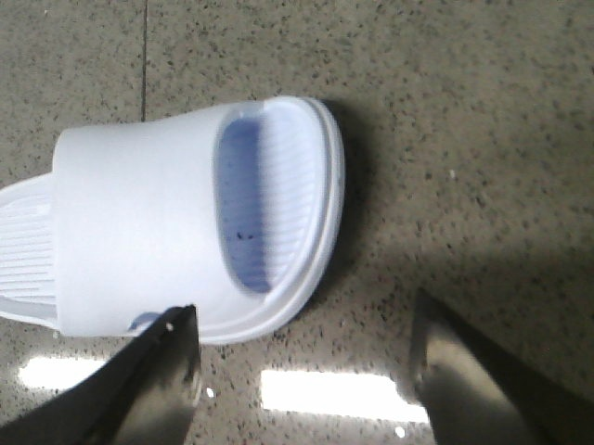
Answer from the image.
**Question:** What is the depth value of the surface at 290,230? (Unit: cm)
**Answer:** Looks like 18.0cm.

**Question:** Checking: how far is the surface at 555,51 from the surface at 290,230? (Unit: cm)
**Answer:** It's about 11.9cm.

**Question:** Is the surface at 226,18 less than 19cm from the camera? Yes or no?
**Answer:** no

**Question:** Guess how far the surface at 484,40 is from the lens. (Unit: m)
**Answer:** Somewhere near 0.184m.

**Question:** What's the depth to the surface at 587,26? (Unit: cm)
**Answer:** Estimated at 16.8cm.

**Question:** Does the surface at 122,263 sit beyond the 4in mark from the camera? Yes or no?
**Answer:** yes

